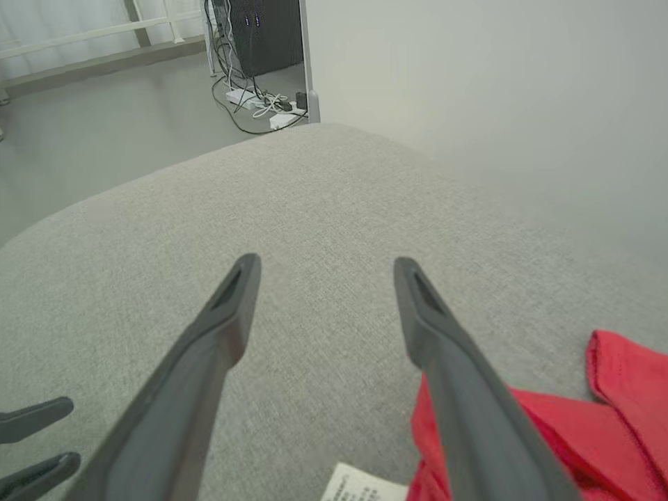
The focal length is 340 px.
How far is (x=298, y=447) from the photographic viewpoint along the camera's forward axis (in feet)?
0.563

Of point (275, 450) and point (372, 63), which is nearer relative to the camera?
point (275, 450)

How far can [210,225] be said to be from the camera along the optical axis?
1.044 feet

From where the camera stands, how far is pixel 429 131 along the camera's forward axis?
0.716 meters

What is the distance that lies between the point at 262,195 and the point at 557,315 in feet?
0.903

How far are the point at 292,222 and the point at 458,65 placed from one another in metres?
0.484

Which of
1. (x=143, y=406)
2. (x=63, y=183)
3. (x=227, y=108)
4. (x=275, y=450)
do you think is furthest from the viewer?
(x=227, y=108)

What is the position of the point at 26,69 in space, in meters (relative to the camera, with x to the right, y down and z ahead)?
(-2.232, -1.315, 2.351)

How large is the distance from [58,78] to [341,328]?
3.399m

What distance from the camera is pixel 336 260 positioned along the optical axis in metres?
0.271

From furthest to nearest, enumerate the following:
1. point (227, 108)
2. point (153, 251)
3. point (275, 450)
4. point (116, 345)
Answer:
point (227, 108) > point (153, 251) > point (116, 345) > point (275, 450)

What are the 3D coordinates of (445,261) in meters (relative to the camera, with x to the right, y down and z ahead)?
(0.086, 0.009, 0.267)

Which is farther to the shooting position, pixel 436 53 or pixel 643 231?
pixel 436 53

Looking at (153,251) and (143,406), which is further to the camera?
(153,251)

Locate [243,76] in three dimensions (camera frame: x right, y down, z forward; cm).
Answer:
(-53.7, -102.7, 200.1)

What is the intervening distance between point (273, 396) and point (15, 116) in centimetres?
319.4

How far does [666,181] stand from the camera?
43.0 centimetres

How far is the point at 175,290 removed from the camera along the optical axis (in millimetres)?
259

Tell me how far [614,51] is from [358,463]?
0.552 meters

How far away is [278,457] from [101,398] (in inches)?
4.65

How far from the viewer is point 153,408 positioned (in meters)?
0.063

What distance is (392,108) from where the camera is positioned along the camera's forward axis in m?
0.777

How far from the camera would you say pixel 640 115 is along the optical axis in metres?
0.424
